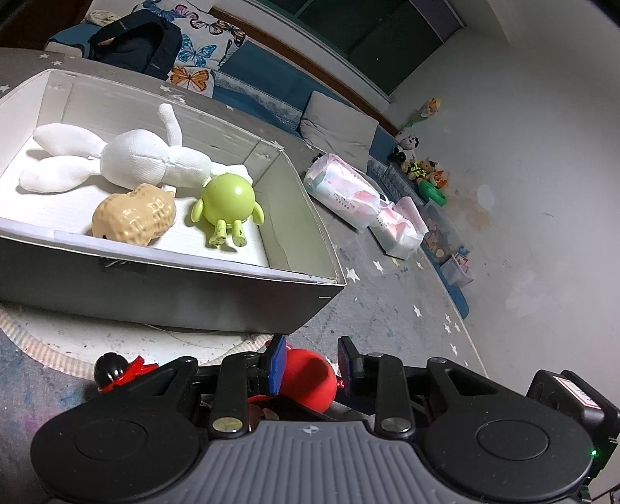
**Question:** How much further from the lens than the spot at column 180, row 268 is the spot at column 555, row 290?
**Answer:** Something like 1309 mm.

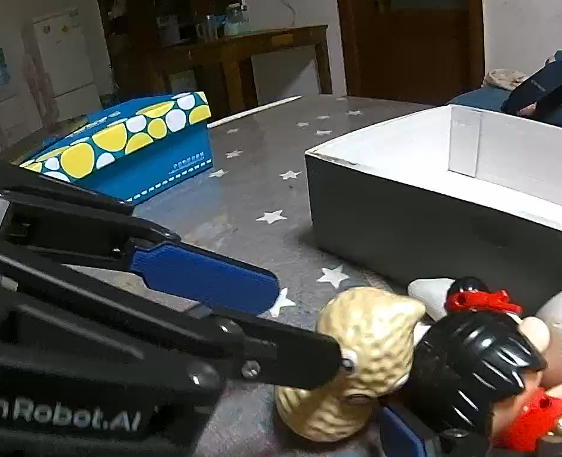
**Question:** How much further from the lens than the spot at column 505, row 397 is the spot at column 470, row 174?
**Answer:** Something like 270 mm.

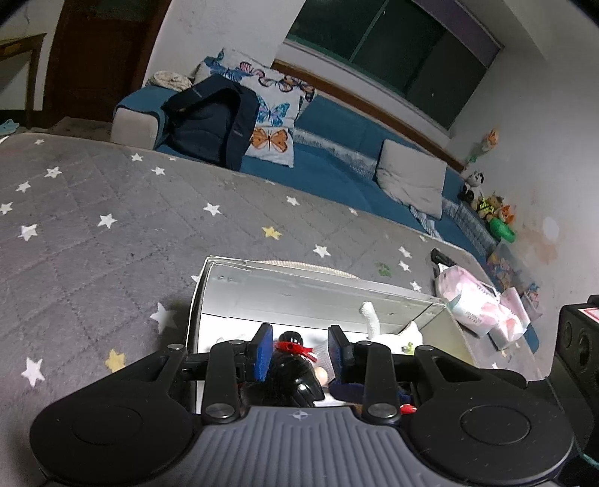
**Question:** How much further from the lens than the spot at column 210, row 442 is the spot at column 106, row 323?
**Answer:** Something like 136 mm.

